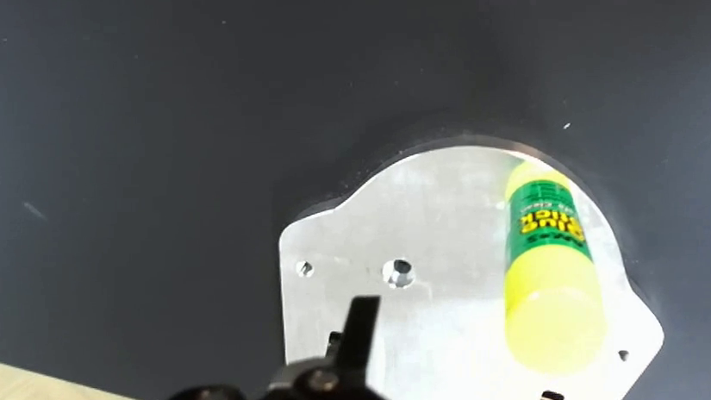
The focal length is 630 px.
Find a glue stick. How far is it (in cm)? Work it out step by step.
Position in the image: (548, 280)
Edge pixels: (506, 271), (595, 269)
Size in pixels = √((595 − 506)² + (271 − 269)²) = 89 px
Actual size ≈ 3.0 cm
Depth = focal length × actual size / size in pixels = 630 × 3.0 / 89 = 21.2 cm
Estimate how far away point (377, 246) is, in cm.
30.4
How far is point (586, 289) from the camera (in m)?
0.199
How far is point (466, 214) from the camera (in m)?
0.293
